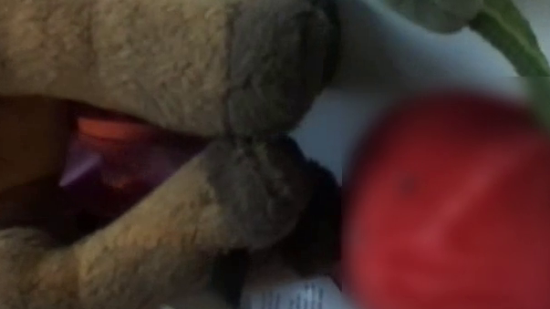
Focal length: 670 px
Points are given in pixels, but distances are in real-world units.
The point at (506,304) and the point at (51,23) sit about 10 centimetres from each other.
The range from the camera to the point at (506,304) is 12 centimetres.
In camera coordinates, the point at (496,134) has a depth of 13 centimetres.
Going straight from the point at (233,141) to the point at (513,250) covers 6 centimetres.
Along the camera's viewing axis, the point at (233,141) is 14 centimetres out.
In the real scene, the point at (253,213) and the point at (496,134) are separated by 5 centimetres, point to point.
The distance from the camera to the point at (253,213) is 14 centimetres.
